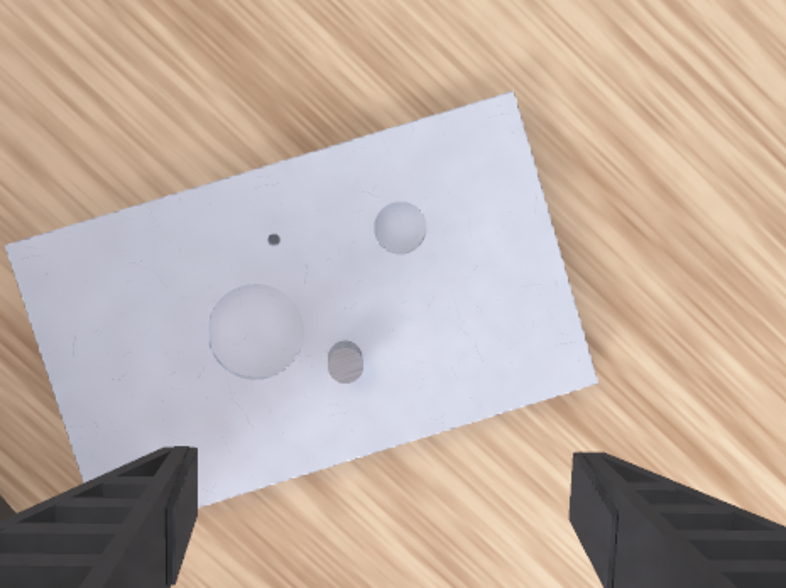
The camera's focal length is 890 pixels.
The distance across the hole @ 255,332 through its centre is 3 cm.
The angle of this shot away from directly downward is 10°.
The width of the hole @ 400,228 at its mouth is 2 cm.
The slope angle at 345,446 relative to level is 0°.
